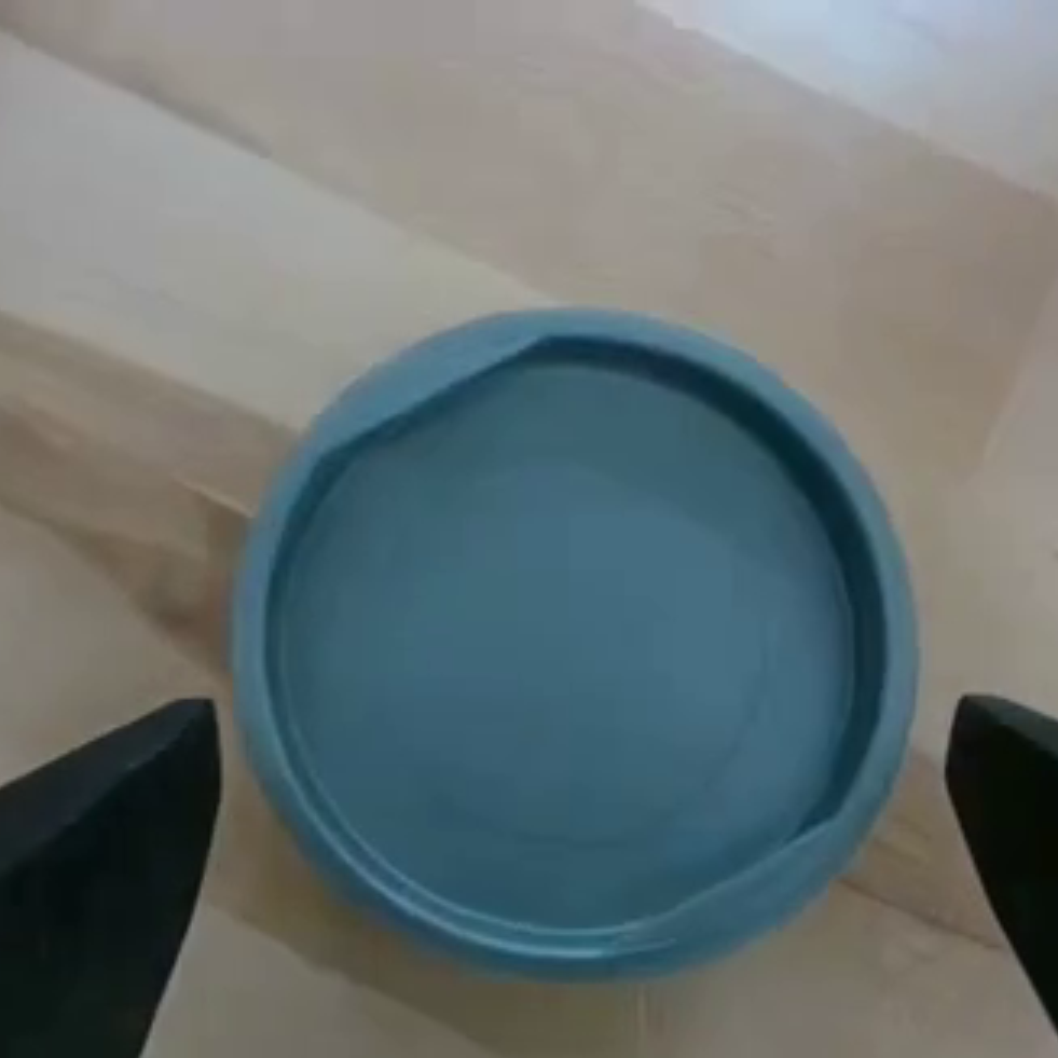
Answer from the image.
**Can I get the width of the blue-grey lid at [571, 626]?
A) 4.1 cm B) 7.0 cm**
B

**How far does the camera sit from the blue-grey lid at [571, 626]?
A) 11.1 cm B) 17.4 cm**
A

